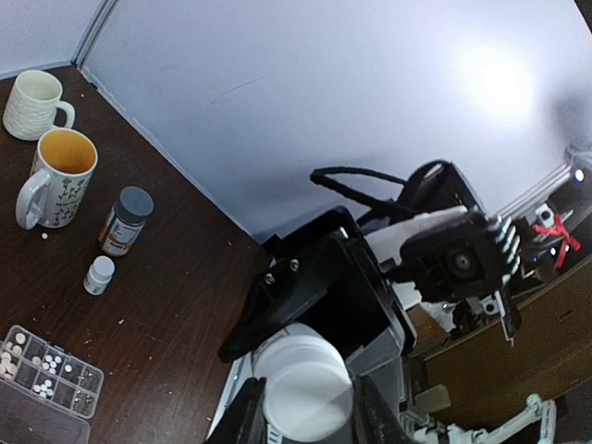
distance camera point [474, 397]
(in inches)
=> Point [474, 397] sits about 83.1 inches away.
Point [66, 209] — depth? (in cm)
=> 33.7 centimeters, roughly.
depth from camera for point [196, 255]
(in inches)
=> It's about 21.8 inches away.
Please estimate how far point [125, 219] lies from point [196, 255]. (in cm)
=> approx 20.1 centimeters
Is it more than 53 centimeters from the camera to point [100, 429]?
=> no
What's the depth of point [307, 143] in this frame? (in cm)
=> Its depth is about 65.5 centimeters.
